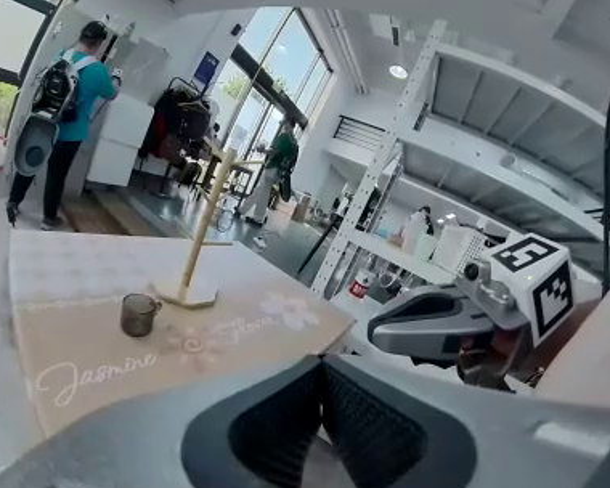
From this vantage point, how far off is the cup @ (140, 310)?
0.35 m
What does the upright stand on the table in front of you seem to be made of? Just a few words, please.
Light-coloured wood
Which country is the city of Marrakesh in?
Marrakesh is in Morocco.
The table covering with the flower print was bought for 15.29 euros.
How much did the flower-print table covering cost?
The flower-print table covering cost 15.29 euros.
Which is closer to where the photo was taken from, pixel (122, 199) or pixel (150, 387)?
Pixel (150, 387)
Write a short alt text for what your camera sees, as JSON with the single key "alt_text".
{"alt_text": "A gripper facing a table with a small dark cup and an upright stand, with people and metal shelves in the background"}
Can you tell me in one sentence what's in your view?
Gripper jaws are in front of a table with a small dark translucent cup and a peg-like stand on it, in a bright room with tall windows, metal shelving and people in the background.
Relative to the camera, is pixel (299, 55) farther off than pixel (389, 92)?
No
